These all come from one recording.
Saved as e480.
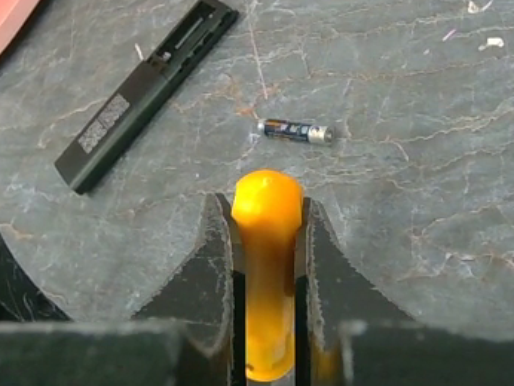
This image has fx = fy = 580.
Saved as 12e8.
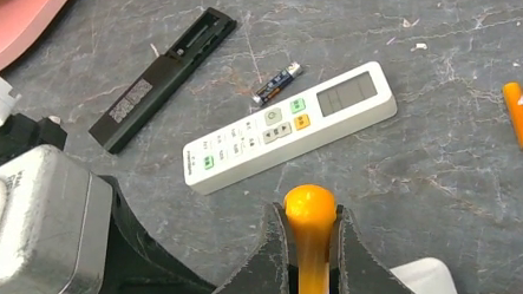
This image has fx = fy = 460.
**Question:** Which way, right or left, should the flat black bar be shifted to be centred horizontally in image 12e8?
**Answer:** right

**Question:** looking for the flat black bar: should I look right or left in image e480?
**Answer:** left

